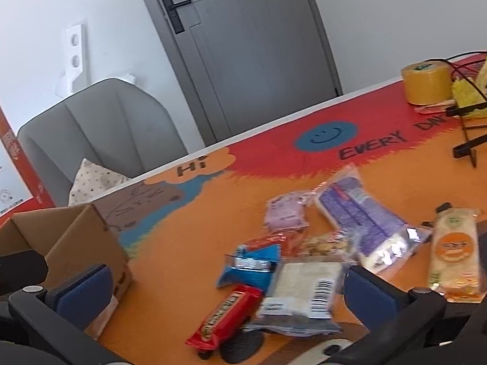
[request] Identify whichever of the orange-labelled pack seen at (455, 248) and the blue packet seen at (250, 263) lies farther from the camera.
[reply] blue packet
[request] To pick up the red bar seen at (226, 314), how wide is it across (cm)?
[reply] 2.4
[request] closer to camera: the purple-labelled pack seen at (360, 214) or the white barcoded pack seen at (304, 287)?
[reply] white barcoded pack
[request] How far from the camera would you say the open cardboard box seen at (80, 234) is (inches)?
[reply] 12.4
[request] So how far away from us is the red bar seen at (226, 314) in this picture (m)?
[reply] 0.269
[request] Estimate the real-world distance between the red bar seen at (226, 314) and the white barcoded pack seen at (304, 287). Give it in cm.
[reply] 6.4
